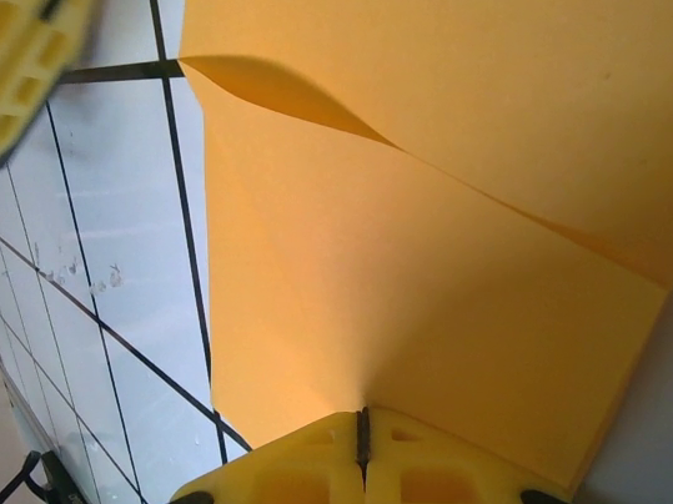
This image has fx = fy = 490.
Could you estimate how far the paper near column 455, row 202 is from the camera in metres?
around 0.068 m

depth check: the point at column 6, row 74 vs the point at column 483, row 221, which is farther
the point at column 6, row 74

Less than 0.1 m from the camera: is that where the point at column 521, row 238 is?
yes

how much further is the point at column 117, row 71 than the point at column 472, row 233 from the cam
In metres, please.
around 0.069 m

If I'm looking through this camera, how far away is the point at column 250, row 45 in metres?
around 0.091 m

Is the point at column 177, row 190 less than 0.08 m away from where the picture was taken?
no

